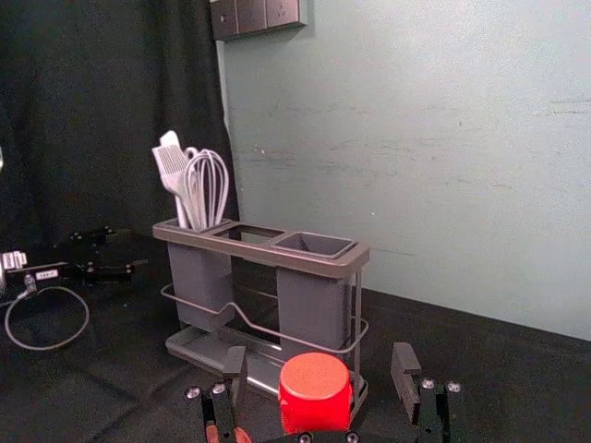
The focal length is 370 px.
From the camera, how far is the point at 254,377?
388mm

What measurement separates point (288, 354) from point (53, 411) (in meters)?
0.249

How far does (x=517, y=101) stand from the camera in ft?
2.133

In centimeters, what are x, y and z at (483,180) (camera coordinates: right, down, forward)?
(37.7, -8.4, 72.3)

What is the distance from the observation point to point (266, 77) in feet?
3.044

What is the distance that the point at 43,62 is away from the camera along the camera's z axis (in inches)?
28.10

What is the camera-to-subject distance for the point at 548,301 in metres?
0.726

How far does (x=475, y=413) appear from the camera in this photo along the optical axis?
0.350 meters

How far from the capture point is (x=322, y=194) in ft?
3.101

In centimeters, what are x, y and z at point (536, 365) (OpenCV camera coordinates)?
(27.0, 16.1, 40.4)

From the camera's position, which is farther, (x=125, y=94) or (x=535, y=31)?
(x=125, y=94)

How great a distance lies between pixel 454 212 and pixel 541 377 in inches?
17.19

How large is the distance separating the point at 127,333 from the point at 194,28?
0.757 meters

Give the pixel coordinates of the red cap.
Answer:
(314, 392)

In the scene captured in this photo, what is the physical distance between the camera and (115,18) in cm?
78.3

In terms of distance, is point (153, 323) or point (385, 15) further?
point (385, 15)

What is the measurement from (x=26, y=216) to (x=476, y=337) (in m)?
0.833

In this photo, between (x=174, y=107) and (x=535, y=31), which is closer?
(x=535, y=31)
